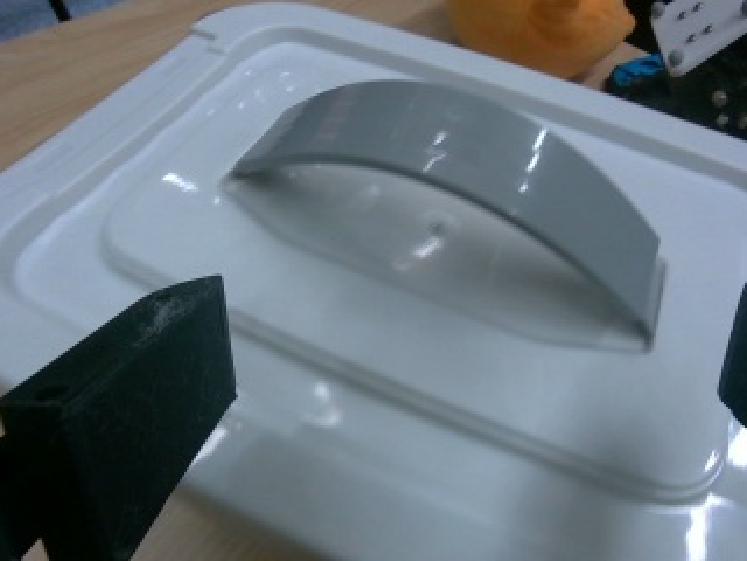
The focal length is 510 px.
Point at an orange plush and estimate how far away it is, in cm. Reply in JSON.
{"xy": [554, 36], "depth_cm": 35.2}
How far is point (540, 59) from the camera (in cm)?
37.1
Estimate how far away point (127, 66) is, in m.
0.387
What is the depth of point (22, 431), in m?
0.055
